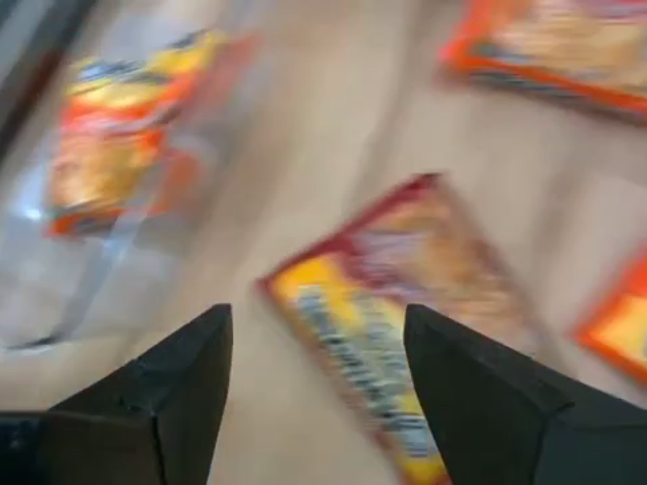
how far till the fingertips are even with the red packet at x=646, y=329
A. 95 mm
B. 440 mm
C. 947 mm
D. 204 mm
A. 95 mm
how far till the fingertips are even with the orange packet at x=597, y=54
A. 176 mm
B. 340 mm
A. 176 mm
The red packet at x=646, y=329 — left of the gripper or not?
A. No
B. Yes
A. No
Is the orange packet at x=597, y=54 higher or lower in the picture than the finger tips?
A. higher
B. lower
A. higher
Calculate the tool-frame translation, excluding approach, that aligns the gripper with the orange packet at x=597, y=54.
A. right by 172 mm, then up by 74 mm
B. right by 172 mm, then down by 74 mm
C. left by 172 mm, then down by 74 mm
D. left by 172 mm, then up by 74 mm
A. right by 172 mm, then up by 74 mm
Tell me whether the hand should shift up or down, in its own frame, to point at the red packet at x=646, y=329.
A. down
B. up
A. down
